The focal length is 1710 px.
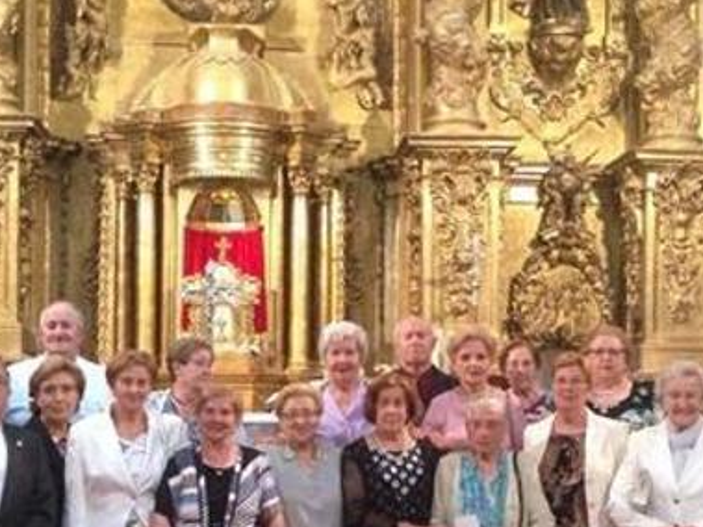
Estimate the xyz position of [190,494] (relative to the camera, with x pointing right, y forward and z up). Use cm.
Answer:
(-54, 575, -78)

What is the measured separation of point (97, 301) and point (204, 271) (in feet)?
2.49

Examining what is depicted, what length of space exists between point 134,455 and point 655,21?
611 centimetres

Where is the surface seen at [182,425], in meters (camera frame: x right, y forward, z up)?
(-0.60, 6.03, -0.57)

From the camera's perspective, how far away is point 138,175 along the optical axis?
1061cm

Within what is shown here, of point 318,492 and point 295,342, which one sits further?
point 295,342

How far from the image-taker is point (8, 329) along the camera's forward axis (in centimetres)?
1035

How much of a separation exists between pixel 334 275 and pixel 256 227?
1.89 ft

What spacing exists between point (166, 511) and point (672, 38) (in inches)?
242

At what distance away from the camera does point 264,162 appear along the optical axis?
10.4 metres

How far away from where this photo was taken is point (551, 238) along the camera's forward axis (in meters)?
10.7

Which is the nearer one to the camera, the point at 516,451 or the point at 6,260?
the point at 516,451

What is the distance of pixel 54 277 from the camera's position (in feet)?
36.0

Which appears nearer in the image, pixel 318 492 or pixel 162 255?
pixel 318 492

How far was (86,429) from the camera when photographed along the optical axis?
5.78m

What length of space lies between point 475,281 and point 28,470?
537 cm

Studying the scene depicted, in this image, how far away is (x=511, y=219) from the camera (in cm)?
1104

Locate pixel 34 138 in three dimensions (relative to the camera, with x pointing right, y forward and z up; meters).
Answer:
(-1.96, 10.61, 0.77)

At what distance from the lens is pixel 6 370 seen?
18.9 ft

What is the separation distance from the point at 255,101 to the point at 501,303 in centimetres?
198

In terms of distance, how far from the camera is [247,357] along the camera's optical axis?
1039 centimetres
